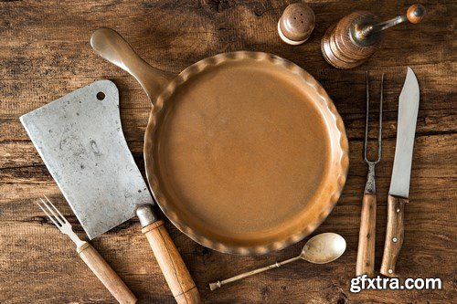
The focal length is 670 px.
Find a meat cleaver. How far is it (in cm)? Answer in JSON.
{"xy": [102, 173], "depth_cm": 87.3}
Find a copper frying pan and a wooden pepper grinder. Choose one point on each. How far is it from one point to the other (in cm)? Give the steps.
Copper frying pan: pixel (239, 147), depth ≈ 85.9 cm
Wooden pepper grinder: pixel (360, 36), depth ≈ 80.6 cm
Gap across the image ≈ 19.8 cm
Depth gap = 85.9 - 80.6 = 5.3 cm
Distance = sqrt(gap across the image^2 + depth gap^2) = sqrt(19.8^2 + 5.3^2) = 20.5 cm
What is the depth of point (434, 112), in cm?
88.7
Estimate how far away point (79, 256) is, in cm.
88.9
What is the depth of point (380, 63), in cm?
88.7
